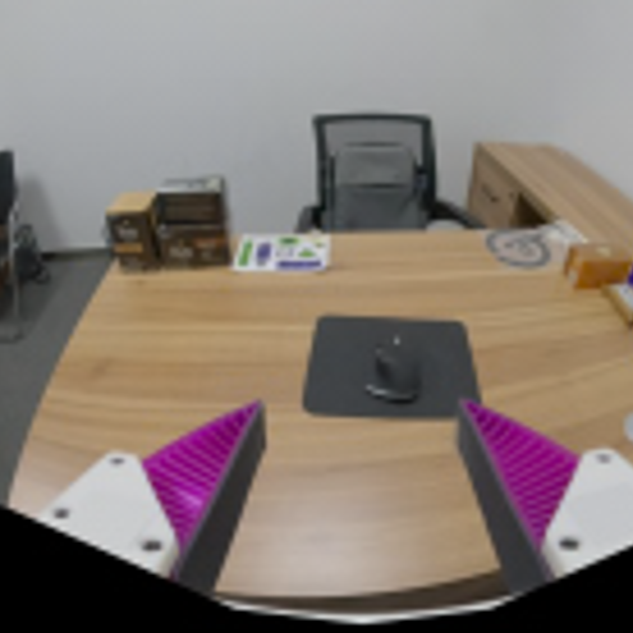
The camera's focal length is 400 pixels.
Of the two, the point at (213, 534) and the point at (259, 94), which is closest to the camera? Return JSON. Answer: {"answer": "point at (213, 534)"}
How far does the point at (401, 116) lie from the point of view of this shot, in cm? Round it. Return JSON. Answer: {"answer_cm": 126}
Work out how far the point at (213, 529) is from the camera's viewpoint. (Unit: cm) Round it. Return JSON. Answer: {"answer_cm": 9}
Please verify whether the lens is less than 98 cm from the point at (405, 38). Return JSON. Answer: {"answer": false}
What's the camera's distance to the point at (162, 428), in cm? Round it. Return JSON. Answer: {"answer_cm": 53}
How far back from the lens is the point at (295, 254), in cm? Round it. Return JSON. Answer: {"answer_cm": 85}
Give the 3D distance separating the point at (213, 529) and the point at (295, 254). (Unit: cm) Round it. Return JSON. Answer: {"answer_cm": 77}
